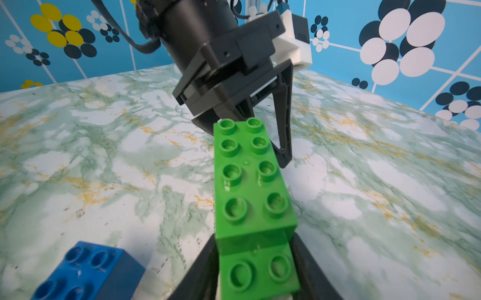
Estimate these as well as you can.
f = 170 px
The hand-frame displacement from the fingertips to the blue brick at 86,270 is 4 in left, 1 in down and 0 in back.
